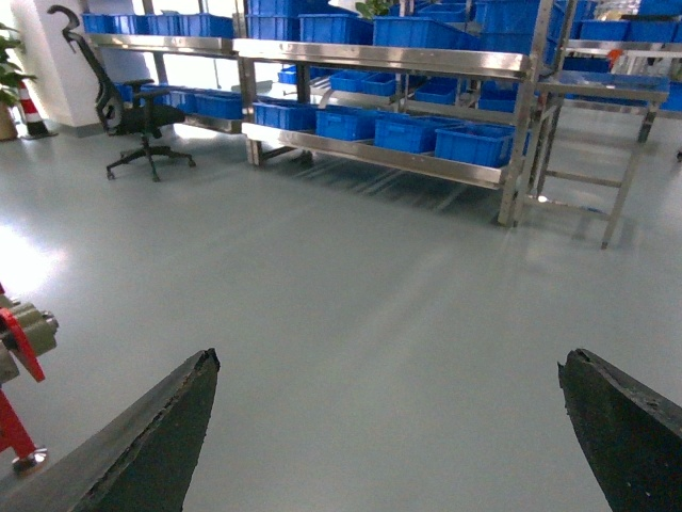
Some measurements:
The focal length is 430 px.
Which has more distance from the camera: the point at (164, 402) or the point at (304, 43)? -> The point at (304, 43).
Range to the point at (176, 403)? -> Roughly 7.9 centimeters.
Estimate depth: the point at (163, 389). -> Roughly 8.2 centimeters.
